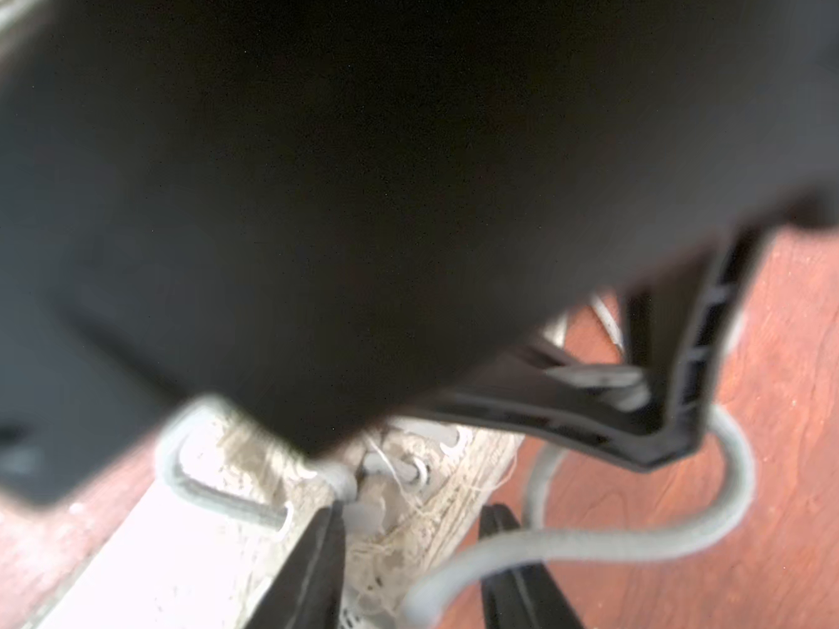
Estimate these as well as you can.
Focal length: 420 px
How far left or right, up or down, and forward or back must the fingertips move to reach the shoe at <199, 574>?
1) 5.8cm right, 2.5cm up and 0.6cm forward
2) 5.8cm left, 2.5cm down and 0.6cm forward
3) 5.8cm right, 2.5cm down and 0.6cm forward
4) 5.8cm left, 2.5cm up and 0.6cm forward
2)
